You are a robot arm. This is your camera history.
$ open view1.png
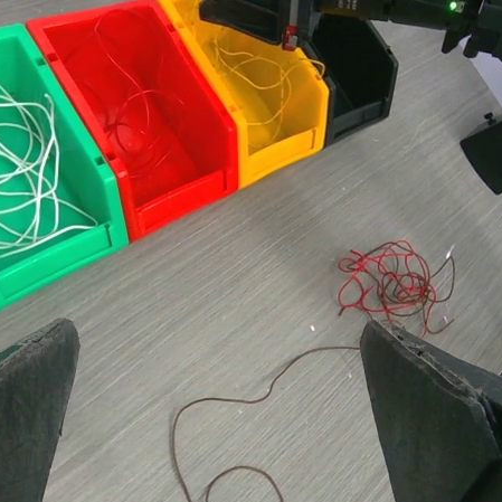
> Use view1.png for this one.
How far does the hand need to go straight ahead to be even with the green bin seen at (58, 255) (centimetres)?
16.0
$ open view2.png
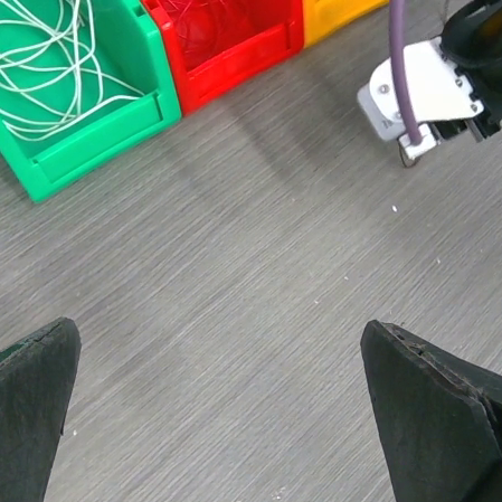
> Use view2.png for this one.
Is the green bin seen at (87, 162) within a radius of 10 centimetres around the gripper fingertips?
nope
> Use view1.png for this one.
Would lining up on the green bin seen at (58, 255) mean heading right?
nope
